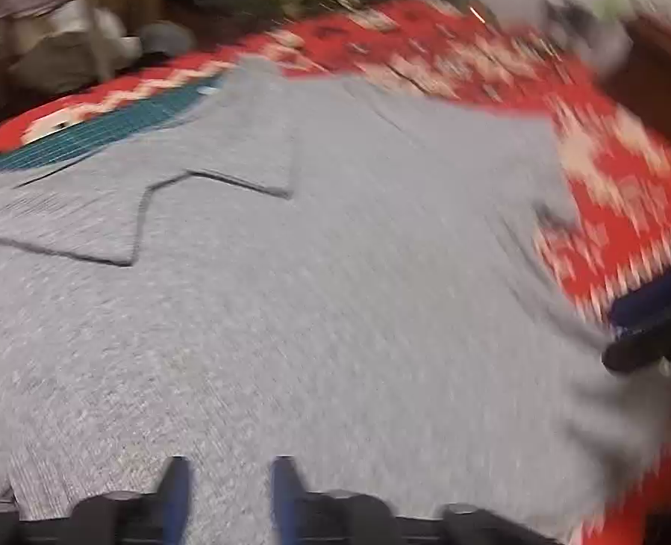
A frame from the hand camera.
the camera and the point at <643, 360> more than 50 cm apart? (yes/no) no
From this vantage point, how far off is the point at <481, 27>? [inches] Maybe 24.4 in.
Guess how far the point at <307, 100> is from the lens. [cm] I'd say 45.4 cm.
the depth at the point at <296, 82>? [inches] Somewhere near 18.6 in.
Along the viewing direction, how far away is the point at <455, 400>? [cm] Approximately 28.0 cm.
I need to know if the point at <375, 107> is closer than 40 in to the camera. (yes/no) yes
